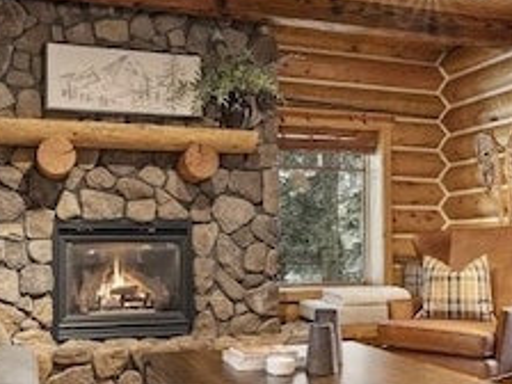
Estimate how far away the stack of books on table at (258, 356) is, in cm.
262.9
